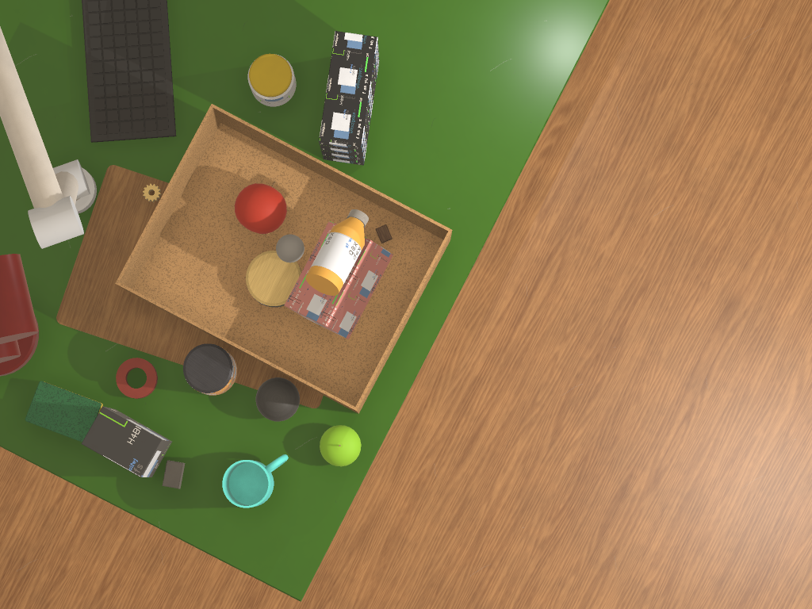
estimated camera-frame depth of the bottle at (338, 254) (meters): 3.85
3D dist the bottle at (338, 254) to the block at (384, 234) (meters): 0.16
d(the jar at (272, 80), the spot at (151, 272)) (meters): 0.35
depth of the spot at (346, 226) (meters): 3.87
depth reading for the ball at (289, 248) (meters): 3.94
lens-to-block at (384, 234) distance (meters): 4.00
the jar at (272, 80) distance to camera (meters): 3.93
